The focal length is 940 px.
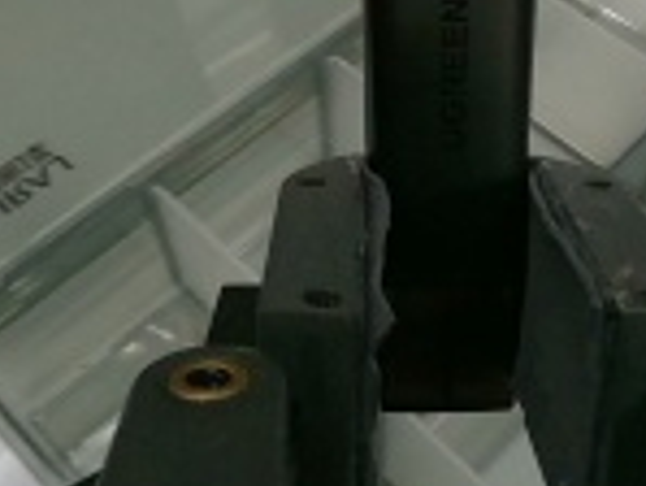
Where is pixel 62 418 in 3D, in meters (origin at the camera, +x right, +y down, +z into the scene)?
(-0.055, 0.037, 0.204)

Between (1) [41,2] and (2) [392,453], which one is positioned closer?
(2) [392,453]

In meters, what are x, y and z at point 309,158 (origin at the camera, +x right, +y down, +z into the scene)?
(-0.003, -0.021, 0.236)

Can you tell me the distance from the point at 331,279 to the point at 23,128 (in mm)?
180

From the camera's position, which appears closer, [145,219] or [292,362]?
[292,362]

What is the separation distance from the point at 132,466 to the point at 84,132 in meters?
0.189

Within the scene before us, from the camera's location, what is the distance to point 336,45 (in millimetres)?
207

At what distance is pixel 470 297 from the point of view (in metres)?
0.109

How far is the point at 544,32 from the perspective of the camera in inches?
8.56

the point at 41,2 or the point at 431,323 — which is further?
the point at 41,2

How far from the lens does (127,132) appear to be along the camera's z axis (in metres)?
0.241

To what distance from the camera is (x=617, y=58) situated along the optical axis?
0.205 metres

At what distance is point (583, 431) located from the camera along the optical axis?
0.083 m

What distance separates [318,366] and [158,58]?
0.630ft

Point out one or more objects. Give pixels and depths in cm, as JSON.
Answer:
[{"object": "black stick", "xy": [448, 45], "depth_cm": 9.8}]

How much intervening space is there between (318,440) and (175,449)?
0.058 ft

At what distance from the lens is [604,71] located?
211 millimetres

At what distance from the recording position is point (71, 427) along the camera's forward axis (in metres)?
0.203
